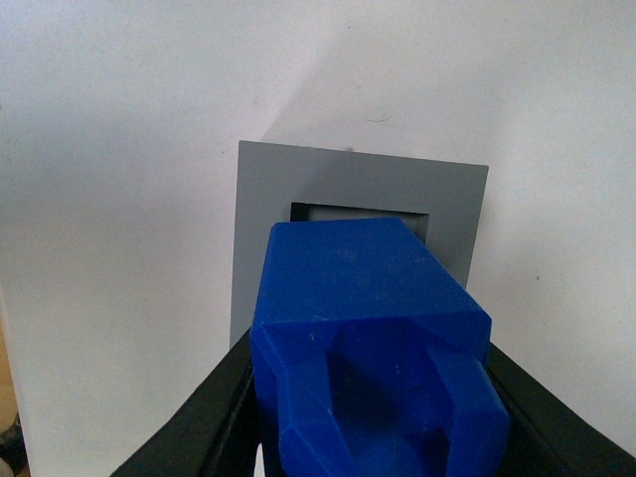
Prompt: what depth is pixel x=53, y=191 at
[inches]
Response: 8.2 inches

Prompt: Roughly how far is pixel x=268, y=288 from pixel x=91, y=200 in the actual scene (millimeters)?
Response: 173 millimeters

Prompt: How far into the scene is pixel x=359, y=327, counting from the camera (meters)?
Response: 0.070 meters

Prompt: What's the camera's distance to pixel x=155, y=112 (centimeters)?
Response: 20.6 centimeters

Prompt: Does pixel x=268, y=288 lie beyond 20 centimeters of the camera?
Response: no

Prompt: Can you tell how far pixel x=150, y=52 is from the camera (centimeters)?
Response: 20.0 centimeters

